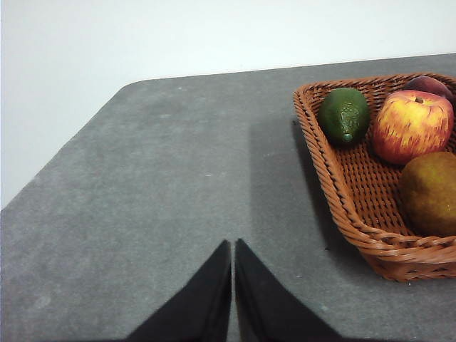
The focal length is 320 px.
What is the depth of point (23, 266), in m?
0.281
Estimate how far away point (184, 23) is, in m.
0.653
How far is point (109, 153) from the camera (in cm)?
44.2
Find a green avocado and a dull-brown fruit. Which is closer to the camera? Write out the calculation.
Green avocado: at (344, 117), depth ≈ 34.7 cm
Dull-brown fruit: at (429, 193), depth ≈ 24.1 cm
Comparison: 24.1 < 34.7
Answer: dull-brown fruit
